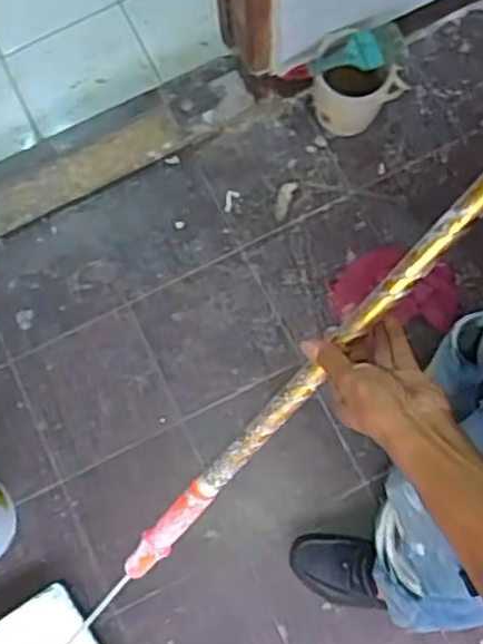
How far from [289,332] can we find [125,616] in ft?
1.93

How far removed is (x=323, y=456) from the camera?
136.8cm

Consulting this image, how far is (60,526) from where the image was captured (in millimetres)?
1400

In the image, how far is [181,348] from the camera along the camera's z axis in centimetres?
146.1

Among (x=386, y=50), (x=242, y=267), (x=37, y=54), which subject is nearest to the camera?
(x=386, y=50)

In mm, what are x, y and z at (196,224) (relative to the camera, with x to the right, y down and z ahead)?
(-91, -198, 1514)

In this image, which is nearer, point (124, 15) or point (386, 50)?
point (386, 50)

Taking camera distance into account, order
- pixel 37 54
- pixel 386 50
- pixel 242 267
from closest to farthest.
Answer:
pixel 386 50 < pixel 242 267 < pixel 37 54

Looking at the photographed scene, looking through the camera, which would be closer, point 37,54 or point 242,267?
point 242,267

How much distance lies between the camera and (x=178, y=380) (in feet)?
4.75

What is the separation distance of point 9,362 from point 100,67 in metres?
0.72

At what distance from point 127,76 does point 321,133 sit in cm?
49.3

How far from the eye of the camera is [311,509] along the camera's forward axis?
1.41 metres

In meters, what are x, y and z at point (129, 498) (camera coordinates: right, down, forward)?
(-0.207, 0.324, 1.414)

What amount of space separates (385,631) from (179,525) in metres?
0.70

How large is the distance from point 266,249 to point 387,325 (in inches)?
32.22

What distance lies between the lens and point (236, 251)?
4.905 ft

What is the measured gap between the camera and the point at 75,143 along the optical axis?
5.094 feet

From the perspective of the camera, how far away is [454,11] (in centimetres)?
155.5

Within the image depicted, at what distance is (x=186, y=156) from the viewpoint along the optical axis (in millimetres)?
1528

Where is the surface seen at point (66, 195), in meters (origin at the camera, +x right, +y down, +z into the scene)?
(-0.358, -0.259, 1.519)

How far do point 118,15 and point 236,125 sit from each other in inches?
18.21
